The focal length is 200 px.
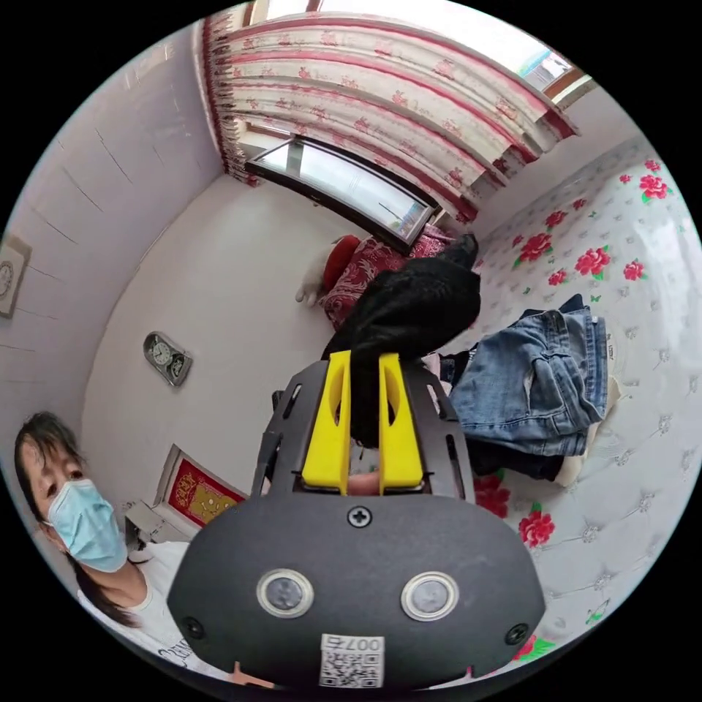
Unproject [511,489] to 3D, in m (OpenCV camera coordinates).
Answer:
(0.337, 0.277, 0.296)

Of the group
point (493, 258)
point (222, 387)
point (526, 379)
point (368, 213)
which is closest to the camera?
point (526, 379)

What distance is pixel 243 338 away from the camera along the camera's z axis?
1355 millimetres

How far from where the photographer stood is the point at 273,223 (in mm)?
1431

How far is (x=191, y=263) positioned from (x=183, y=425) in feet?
4.38

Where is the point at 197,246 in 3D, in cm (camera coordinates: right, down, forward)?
(-135.0, -97.0, 134.3)

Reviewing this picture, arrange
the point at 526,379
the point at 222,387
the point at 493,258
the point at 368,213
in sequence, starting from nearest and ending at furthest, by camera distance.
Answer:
the point at 526,379
the point at 493,258
the point at 368,213
the point at 222,387

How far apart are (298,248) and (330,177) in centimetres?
61.0

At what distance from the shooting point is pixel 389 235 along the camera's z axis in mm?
1093

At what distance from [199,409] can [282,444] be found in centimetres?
166.9

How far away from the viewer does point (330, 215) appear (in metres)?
1.48

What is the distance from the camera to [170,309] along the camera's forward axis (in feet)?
4.22

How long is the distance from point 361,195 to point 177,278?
164.0cm

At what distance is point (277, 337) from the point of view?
1.39 m

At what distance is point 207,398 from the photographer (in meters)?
1.28

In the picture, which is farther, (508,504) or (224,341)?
(224,341)

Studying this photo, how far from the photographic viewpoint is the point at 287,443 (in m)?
0.07

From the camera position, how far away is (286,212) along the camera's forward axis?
1448mm

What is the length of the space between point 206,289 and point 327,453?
5.905 feet

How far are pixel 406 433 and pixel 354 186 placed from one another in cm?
169.2

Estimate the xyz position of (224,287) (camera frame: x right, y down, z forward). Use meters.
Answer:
(-0.976, -0.545, 1.361)

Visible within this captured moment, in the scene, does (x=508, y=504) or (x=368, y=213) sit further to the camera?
(x=368, y=213)

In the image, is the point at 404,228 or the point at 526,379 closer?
the point at 526,379
